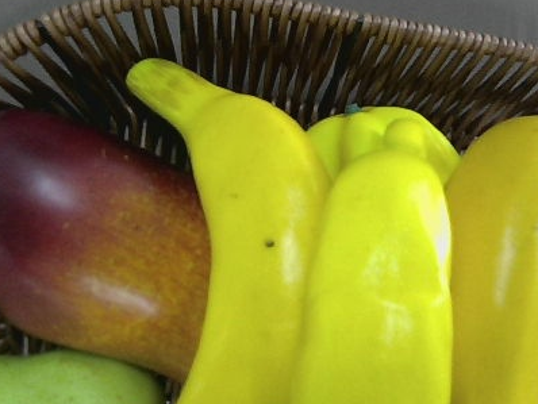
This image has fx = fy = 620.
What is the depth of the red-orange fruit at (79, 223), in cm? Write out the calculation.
Real span ≈ 6.3 cm
Endpoints: (43, 339), (108, 136)
Span in the image = √((108 - 43)² + (339 - 136)²) = 213 px
Distance from the camera = focal length · real span / span in the image = 620 · 6.3 / 213 = 18.3 cm
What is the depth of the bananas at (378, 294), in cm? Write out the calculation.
Real span ≈ 3.2 cm
Endpoints: (307, 292), (450, 297)
Span in the image = √((450 - 307)² + (297 - 292)²) = 143 px
Distance from the camera = focal length · real span / span in the image = 620 · 3.2 / 143 = 13.9 cm
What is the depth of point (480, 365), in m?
0.145
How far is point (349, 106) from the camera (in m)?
0.235
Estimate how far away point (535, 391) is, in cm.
14.5
